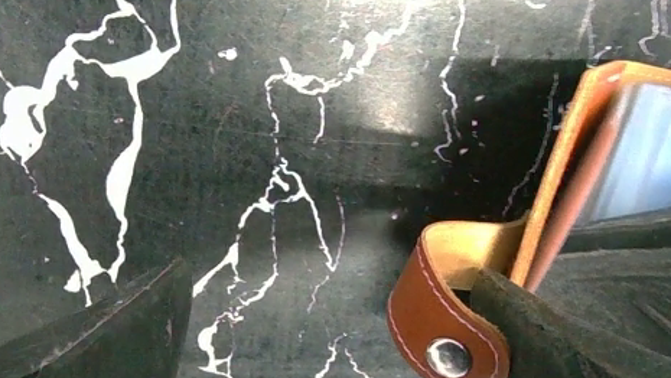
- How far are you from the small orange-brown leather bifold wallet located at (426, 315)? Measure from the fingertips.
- 3.0cm
